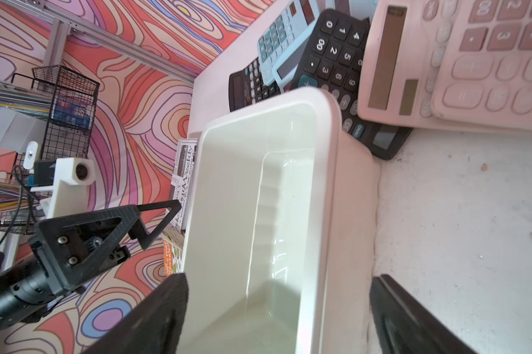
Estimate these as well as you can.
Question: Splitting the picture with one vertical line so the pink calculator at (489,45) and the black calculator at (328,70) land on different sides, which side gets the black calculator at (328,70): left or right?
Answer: Left

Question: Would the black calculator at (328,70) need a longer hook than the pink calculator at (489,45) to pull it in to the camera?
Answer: Yes

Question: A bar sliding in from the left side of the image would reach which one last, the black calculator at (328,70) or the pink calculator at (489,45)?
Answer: The pink calculator

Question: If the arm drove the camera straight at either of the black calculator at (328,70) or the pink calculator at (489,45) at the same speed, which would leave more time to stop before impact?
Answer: The black calculator

